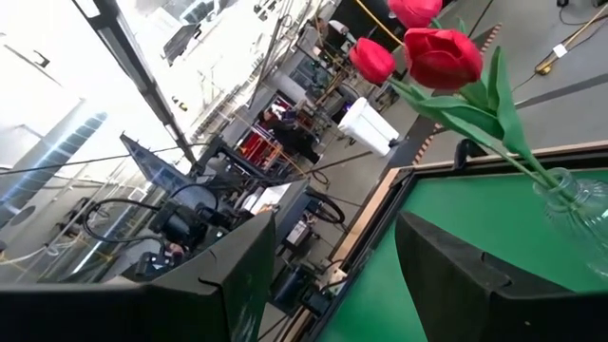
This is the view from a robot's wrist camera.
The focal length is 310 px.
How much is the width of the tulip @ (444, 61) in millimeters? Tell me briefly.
36 mm

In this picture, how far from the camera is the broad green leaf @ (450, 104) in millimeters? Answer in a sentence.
That's 186 mm.

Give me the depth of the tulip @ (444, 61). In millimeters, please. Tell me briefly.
Approximately 150 mm.

